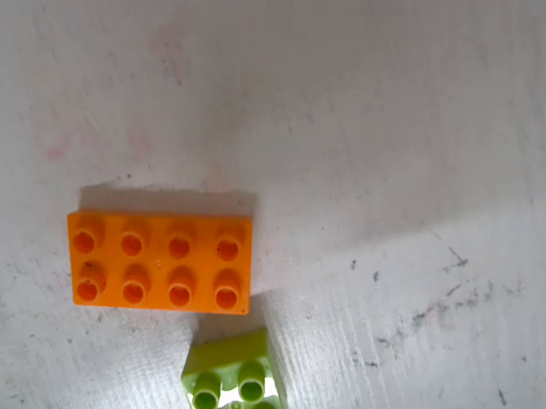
Printing this photo line by line beginning at the top, would the orange brick at (146, 261) start printing later than the small lime-green square plastic brick at (231, 382)?

no

If the small lime-green square plastic brick at (231, 382) tows the orange brick at (146, 261) behind it, which way is the pair heading in the image, left or right?

right

Taking error as where the robot ended minus where it should be, in image x increasing rightward: if it should be at the small lime-green square plastic brick at (231, 382) but ended at the orange brick at (146, 261), is the error negative or positive?

negative

